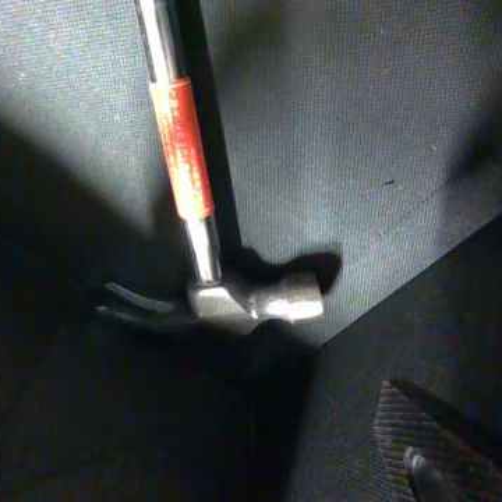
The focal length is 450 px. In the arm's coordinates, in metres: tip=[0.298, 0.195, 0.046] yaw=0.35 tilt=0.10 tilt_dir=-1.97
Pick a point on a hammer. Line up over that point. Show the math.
Hammer: pixel (233, 306)
Where the gripper would land: (199, 286)
Error right in the picture ≈ 0.012 m
Error up in the picture ≈ -0.006 m
Picture right, in the arm's axes = (cos(yaw), sin(yaw)) = (cos(0.35), sin(0.35)) = (0.939, 0.343)
Picture up, in the arm's axes = (-sin(yaw), cos(yaw)) = (-0.343, 0.939)
Move = error right × picture right + error up × picture up = 0.012 × (0.939, 0.343) + (-0.006) × (-0.343, 0.939) = (0.013, -0.002) m
Target = tip + move = (0.298, 0.195) + (0.013, -0.002) = (0.311, 0.193) m
Length of the move = √(0.013² + (-0.002)²) = 0.013 m
Lined up to begin with (within 0.02 m)? 0.013 < 0.02, so yes
